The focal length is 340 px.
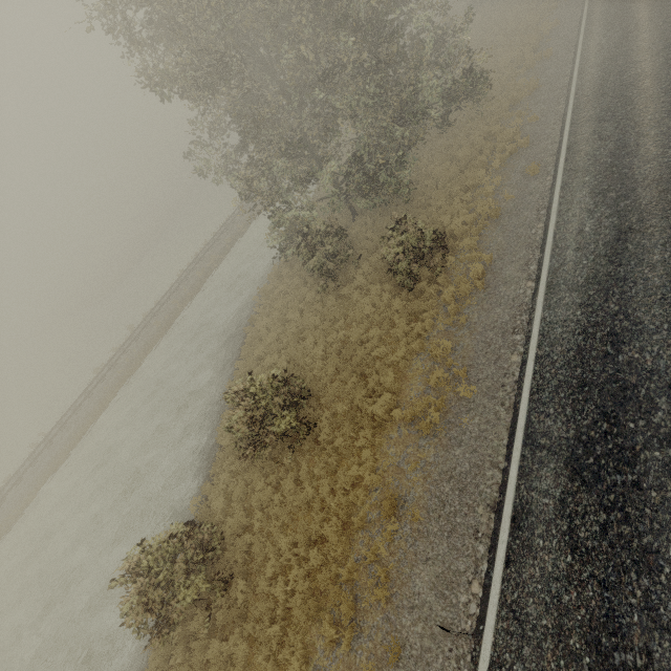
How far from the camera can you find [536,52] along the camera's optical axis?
21766 mm

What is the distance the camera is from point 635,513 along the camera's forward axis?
253 inches

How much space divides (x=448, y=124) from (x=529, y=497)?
59.0 feet

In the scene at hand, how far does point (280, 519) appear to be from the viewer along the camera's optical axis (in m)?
11.2

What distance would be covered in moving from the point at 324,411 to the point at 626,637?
367 inches

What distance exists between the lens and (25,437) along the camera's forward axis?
33.0 m

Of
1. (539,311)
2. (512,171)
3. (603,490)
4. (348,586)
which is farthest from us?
(512,171)

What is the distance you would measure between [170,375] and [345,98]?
1975 centimetres

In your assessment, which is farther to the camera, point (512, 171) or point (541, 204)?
point (512, 171)

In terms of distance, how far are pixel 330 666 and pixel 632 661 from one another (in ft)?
19.7

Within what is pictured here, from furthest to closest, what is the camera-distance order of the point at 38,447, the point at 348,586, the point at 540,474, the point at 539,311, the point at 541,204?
the point at 38,447
the point at 541,204
the point at 539,311
the point at 348,586
the point at 540,474

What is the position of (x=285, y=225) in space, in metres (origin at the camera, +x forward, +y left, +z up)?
(16.91, 2.51, 5.52)

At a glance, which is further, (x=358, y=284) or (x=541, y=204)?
(x=358, y=284)

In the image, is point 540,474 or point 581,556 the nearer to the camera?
point 581,556

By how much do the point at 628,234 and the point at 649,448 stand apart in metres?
6.65

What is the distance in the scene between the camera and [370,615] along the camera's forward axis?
799cm

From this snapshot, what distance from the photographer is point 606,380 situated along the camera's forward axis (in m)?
8.05

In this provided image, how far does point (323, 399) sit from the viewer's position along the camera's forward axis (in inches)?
531

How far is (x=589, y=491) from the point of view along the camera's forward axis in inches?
276

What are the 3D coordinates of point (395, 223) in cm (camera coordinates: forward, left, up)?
(1370, -246, 456)

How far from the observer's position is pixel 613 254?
9.94 m

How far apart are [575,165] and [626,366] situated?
9.43 m

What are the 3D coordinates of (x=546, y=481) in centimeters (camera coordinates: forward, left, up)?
(753, -474, -328)
